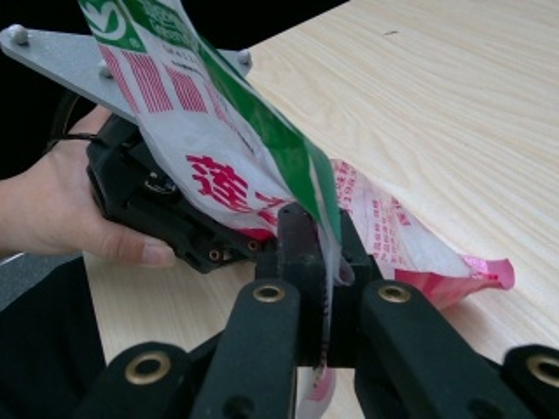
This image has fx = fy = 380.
[request] camera to point (112, 236) distance pls
Give it in cm. A rough figure will do.
[reply] 20 centimetres
[request] 40 centimetres — is point (60, 170) closer than that to the camera? Return a boolean.
[reply] true
[request] Which one is more distant from the lens: point (116, 273) or point (77, 49)?
[reply] point (116, 273)
[request] what is distance of point (533, 70) to the camera
Give it in cm. A rough figure will do.
[reply] 33 centimetres
[request] What's the spatial distance between point (533, 70) and point (357, 362)? Give it in cm. A rough figure will do.
[reply] 36 centimetres
[request] Which is closer to the camera if you compare point (357, 362) and point (535, 226)?
[reply] point (357, 362)
[request] How much is the distance from point (535, 226) to point (60, 170)? Give it in cm. A rough figure will do.
[reply] 29 centimetres
